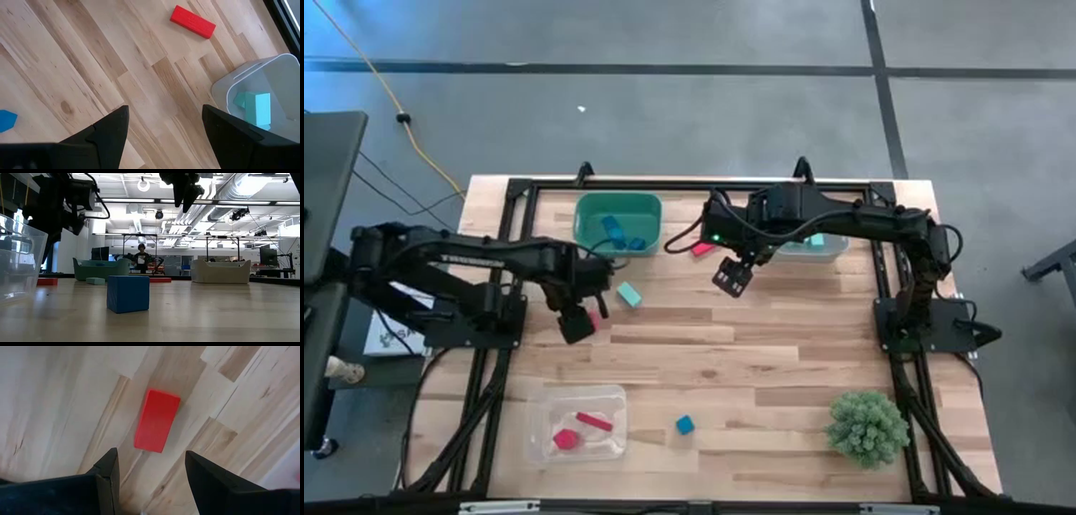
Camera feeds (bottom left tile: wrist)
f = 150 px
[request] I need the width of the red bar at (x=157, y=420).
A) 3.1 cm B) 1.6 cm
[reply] A
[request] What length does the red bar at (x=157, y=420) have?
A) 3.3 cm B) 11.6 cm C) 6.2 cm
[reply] C
